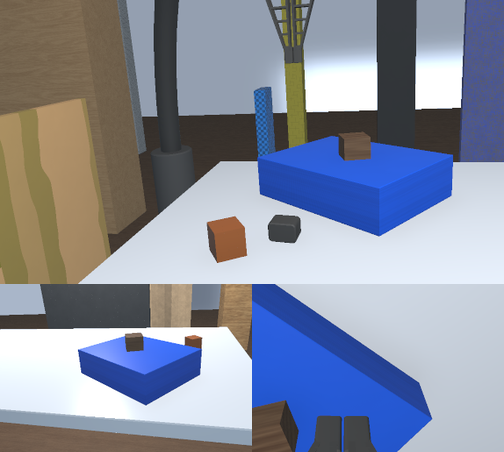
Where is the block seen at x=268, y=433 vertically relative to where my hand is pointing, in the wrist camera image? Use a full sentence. The TCP, moving up or down in the tool frame to center on the block seen at x=268, y=433, needs to go 105 mm down.
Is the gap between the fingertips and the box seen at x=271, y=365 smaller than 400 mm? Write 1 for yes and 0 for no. 1
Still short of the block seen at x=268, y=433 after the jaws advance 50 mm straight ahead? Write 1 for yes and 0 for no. 1
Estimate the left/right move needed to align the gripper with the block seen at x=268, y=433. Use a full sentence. For the fingers to line up with the block seen at x=268, y=433, the hand should shift 62 mm left.
